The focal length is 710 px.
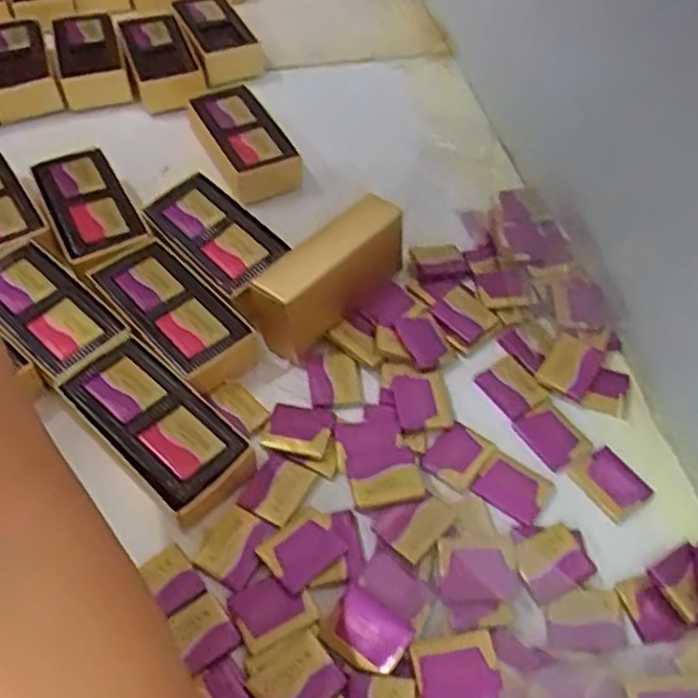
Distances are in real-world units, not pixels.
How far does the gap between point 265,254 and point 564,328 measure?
207 mm

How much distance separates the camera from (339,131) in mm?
652

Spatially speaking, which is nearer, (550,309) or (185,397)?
(185,397)

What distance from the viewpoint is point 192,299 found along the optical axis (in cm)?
45.9

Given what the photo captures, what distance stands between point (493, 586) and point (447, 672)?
0.168 ft

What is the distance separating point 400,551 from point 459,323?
16.8cm

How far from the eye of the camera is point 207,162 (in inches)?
23.59

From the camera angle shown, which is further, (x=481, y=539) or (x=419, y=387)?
(x=419, y=387)

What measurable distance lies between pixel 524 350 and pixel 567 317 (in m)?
0.04

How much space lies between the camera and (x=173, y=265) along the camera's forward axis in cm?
47.7

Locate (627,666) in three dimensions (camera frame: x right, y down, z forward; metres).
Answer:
(0.134, 0.153, 0.339)

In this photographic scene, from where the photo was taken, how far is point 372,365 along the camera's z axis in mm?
459

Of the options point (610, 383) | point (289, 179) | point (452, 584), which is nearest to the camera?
point (452, 584)

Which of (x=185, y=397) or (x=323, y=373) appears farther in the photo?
(x=323, y=373)

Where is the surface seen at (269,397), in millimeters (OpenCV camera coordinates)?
(-50, 30, 445)

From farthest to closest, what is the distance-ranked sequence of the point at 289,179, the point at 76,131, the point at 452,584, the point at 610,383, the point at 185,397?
the point at 76,131, the point at 289,179, the point at 610,383, the point at 185,397, the point at 452,584

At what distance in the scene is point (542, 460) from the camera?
1.387 ft

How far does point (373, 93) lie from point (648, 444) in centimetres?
39.0

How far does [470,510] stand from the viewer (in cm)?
40.3

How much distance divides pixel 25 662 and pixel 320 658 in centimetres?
18.1

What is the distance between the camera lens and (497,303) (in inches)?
19.21

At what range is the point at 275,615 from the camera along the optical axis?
359mm

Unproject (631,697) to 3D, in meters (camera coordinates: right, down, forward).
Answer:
(0.130, 0.161, 0.325)
